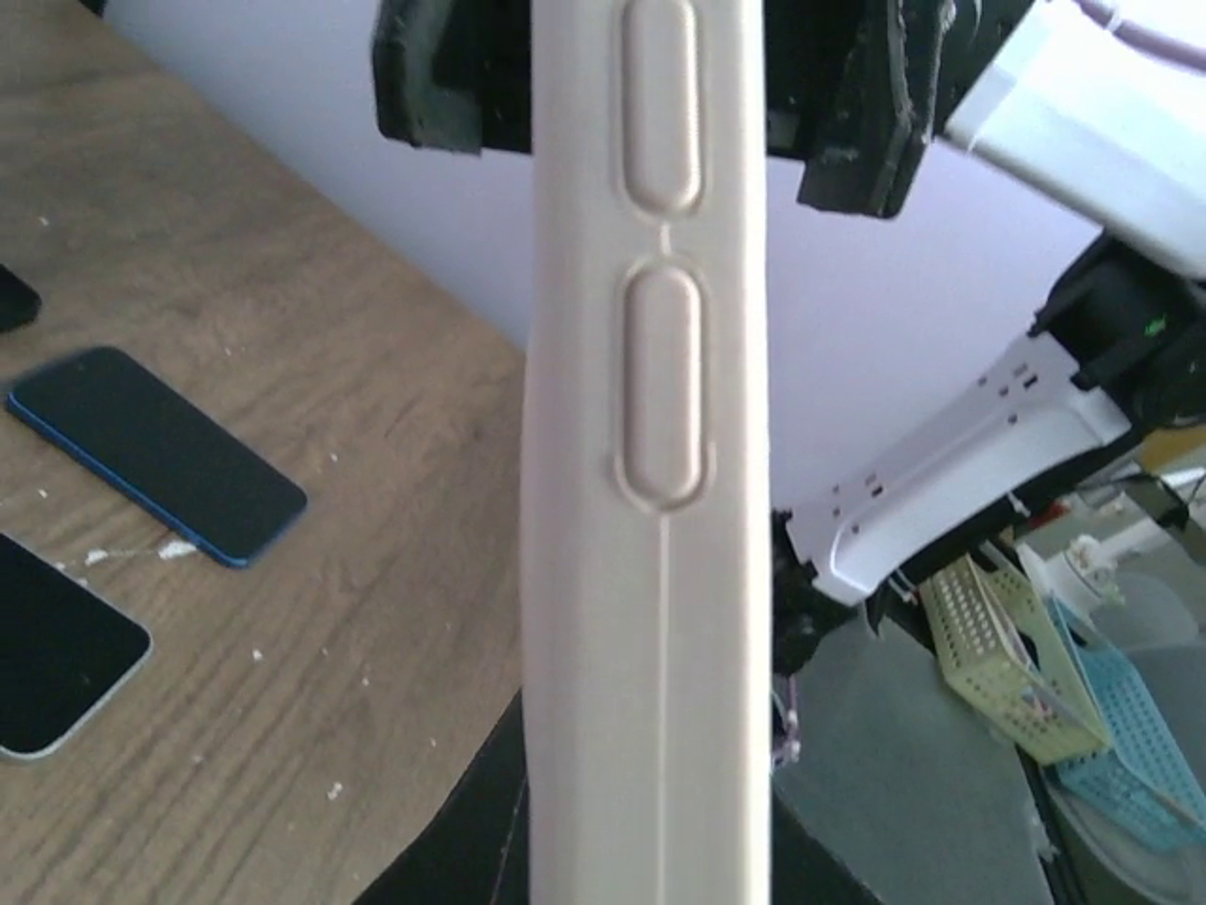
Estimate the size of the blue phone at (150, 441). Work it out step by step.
True span: about 14.9 cm
Edges: (45, 367), (280, 534)
Span in pixels = sqrt((280 - 45)^2 + (534 - 367)^2) = 288 px
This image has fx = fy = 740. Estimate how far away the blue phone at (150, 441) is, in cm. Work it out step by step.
Depth = focal length * true span / span in pixels = 740 * 14.9 / 288 = 38.3 cm
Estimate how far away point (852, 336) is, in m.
0.74
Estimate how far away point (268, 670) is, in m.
0.37
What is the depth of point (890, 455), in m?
0.47
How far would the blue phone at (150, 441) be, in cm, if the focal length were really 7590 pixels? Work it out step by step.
Depth = focal length * true span / span in pixels = 7590 * 14.9 / 288 = 392.7 cm
